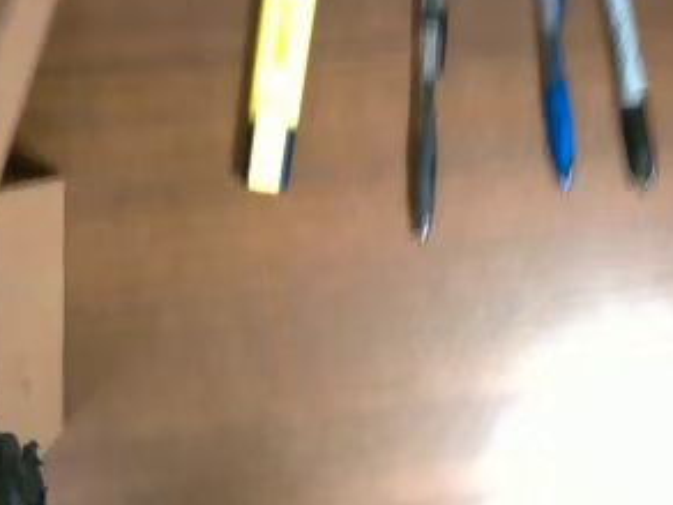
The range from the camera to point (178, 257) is 0.40 m.
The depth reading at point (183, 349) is 0.41 m.
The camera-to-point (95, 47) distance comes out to 0.38 m.
